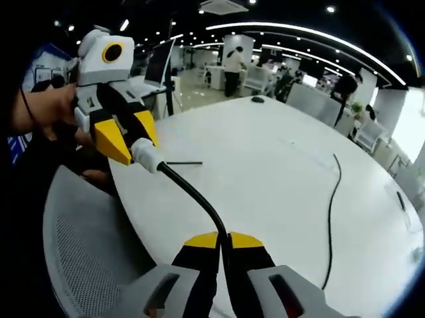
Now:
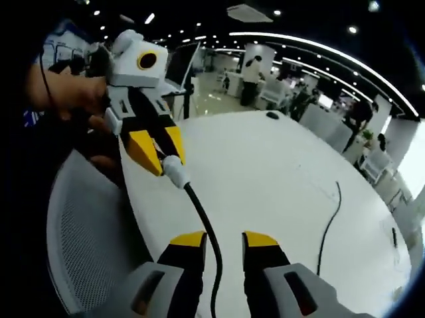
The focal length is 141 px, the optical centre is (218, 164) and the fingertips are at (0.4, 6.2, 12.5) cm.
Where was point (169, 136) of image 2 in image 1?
[138, 121]
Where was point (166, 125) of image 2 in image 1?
[135, 111]
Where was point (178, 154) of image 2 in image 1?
[150, 137]
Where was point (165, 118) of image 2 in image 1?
[134, 105]
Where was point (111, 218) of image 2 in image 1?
[109, 229]
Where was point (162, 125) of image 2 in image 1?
[131, 112]
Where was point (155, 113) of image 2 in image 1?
[123, 102]
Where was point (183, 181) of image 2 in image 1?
[155, 162]
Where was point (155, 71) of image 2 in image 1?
[122, 62]
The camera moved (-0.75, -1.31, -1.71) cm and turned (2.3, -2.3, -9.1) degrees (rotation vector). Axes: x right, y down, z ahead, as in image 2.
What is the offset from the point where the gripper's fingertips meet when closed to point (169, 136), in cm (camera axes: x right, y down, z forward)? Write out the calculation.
In image 1: (138, 121)
Lens distortion: too large to triangulate
Depth by eye ~ 14.1 cm
Right of the camera ~ -5.3 cm
Down from the camera ~ -2.9 cm
Offset = (right, down, depth) - fingertips = (-5.3, -2.9, 14.1) - (0.4, 6.2, 12.5) = (-5.7, -9.1, 1.6) cm
Between the fingers? no
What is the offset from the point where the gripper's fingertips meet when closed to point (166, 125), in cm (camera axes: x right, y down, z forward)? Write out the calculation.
In image 1: (135, 111)
Lens distortion: too large to triangulate
Depth by eye ~ 14.4 cm
Right of the camera ~ -5.8 cm
Down from the camera ~ -4.3 cm
Offset = (right, down, depth) - fingertips = (-5.8, -4.3, 14.4) - (0.4, 6.2, 12.5) = (-6.2, -10.5, 1.9) cm
Between the fingers? no
